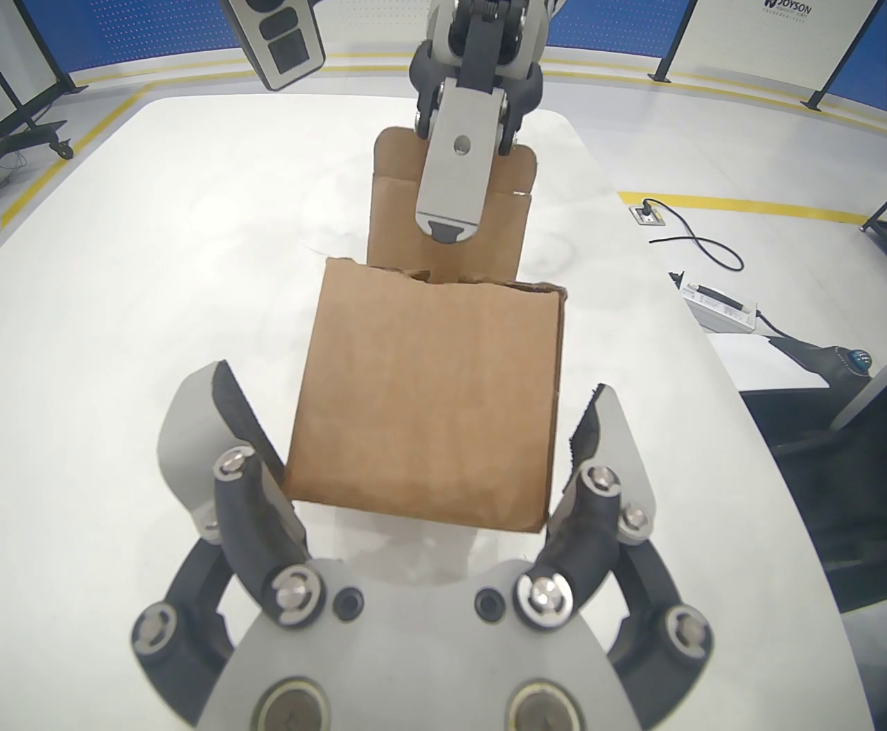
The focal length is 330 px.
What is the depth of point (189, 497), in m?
0.07
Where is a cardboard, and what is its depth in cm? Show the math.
Location: (426, 412)
Edge pixels: (303, 379), (556, 411)
Size in pixels = √((556 − 303)² + (411 − 379)²) = 255 px
Actual size ≈ 8.1 cm
Distance from the camera = focal length × actual size / size in pixels = 330 × 8.1 / 255 = 10.5 cm
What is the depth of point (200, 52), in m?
2.10
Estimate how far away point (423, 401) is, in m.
0.10
